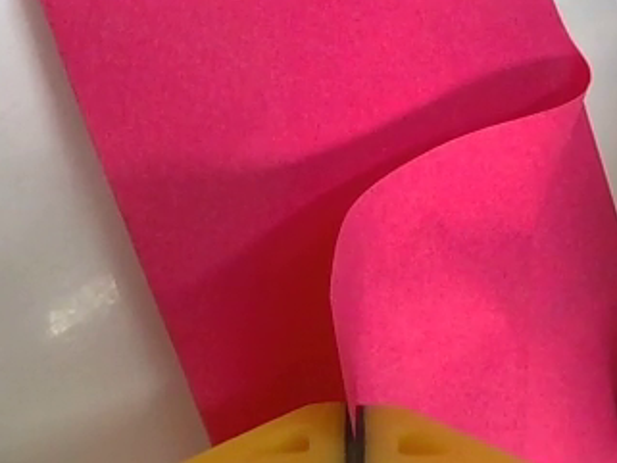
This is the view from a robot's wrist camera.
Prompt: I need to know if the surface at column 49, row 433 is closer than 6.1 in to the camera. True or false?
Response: True

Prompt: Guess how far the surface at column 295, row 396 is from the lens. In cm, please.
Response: About 11.0 cm

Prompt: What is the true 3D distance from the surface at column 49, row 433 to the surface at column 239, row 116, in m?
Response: About 0.049 m

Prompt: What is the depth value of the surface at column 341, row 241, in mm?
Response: About 115 mm

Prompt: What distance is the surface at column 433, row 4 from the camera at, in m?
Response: About 0.128 m

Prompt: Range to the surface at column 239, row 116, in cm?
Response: About 11.0 cm

